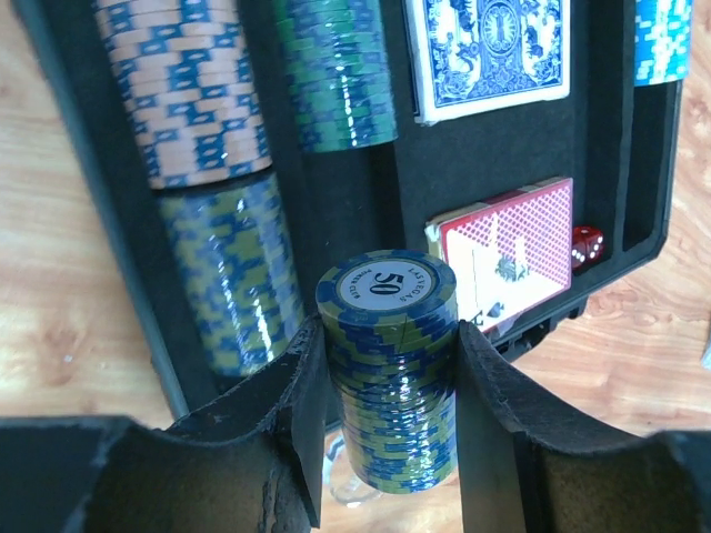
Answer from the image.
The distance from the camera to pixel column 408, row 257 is 0.143 m.
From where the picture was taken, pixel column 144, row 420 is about 0.231 m away.
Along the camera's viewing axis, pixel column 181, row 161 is 0.148 m out.
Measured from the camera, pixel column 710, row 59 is 0.386 m away.
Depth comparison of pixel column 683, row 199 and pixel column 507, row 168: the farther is pixel column 683, row 199.
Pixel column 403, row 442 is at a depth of 0.134 m.
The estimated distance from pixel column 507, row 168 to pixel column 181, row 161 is 0.150 m.
